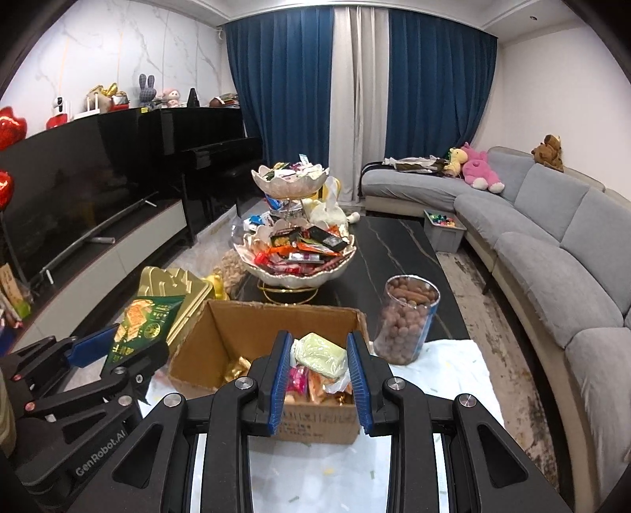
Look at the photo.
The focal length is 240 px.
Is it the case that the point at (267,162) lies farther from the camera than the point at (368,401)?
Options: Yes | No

Yes

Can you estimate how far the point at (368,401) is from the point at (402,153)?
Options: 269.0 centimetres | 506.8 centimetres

269.0 centimetres

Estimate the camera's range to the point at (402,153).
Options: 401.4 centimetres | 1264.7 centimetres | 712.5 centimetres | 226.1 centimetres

226.1 centimetres

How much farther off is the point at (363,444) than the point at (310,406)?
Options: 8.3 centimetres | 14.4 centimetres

8.3 centimetres

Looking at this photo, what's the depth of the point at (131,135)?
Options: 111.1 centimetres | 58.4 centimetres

111.1 centimetres

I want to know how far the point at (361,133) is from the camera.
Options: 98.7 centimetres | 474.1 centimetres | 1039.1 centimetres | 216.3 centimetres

216.3 centimetres

